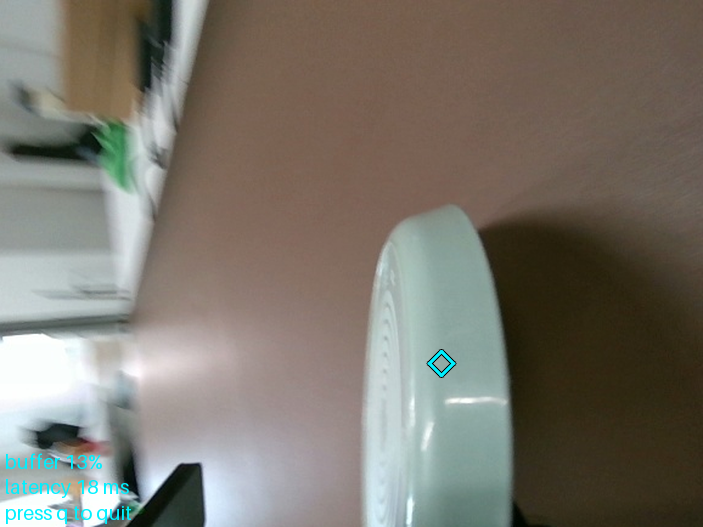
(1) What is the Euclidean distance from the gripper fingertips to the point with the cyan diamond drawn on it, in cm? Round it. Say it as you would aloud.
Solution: seven centimetres
